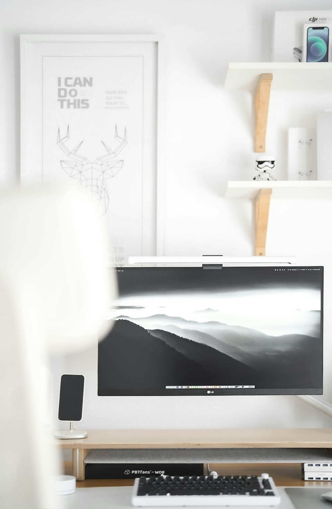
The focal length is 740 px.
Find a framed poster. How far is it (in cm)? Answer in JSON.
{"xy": [98, 128], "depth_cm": 233.3}
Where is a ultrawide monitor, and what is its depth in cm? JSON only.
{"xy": [213, 332], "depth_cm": 213.2}
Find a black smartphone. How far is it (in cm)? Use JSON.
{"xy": [71, 397], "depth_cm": 209.4}
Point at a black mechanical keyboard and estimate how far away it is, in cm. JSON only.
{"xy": [206, 491], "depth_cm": 184.8}
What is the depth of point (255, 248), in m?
2.302
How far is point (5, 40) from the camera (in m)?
2.359
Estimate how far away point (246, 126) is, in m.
2.347
